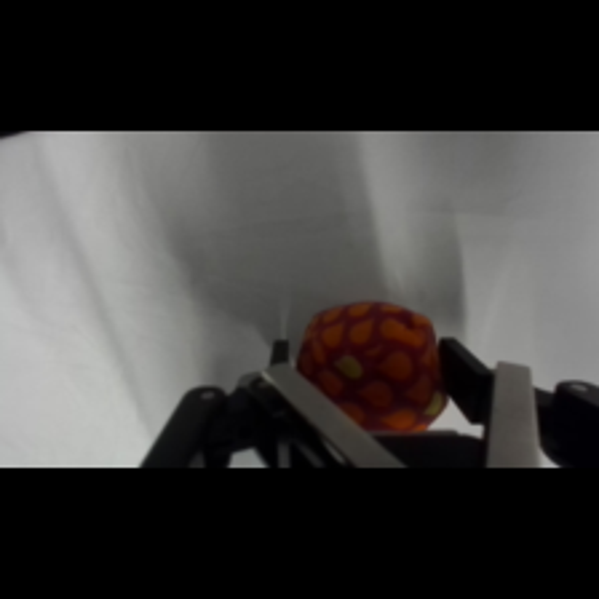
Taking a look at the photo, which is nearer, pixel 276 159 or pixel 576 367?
pixel 276 159

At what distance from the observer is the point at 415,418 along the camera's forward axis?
124 millimetres

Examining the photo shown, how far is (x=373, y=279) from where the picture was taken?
0.17 m

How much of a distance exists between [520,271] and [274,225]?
0.434 feet

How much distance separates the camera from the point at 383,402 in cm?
12.2

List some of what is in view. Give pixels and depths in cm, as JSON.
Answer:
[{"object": "red ball", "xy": [367, 365], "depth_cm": 12.3}]

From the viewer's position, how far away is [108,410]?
178mm

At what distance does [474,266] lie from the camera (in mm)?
171

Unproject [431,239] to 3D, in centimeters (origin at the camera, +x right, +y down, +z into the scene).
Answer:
(6.8, -3.3, 16.7)

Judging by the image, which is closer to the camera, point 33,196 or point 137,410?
point 33,196

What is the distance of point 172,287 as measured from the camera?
0.17 metres

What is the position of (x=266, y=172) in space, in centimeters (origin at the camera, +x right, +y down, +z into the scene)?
(-1.7, -6.4, 15.6)

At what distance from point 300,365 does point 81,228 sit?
125mm

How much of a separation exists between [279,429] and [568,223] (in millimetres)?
181

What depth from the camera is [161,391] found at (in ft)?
0.58

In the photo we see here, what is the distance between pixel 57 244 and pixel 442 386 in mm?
189

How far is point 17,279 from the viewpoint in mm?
161

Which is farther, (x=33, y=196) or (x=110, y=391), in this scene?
(x=110, y=391)
